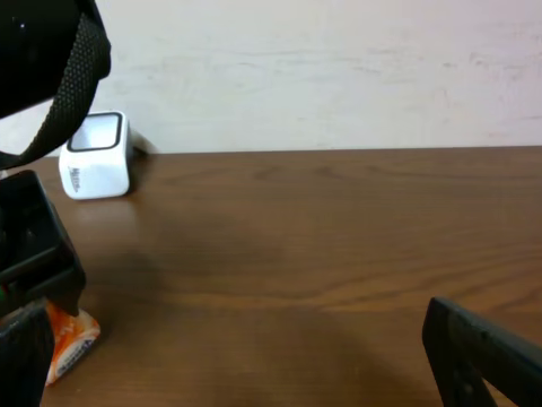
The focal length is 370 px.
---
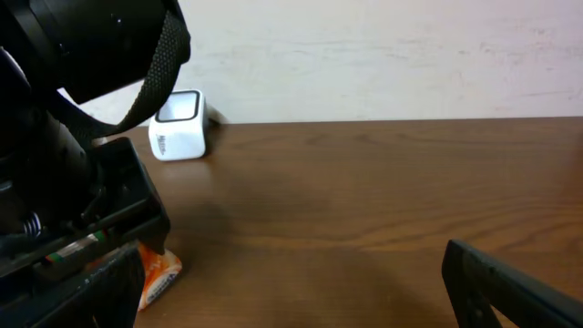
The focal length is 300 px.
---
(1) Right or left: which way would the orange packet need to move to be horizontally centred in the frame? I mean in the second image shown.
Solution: right
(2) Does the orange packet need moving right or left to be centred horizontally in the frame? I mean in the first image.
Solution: right
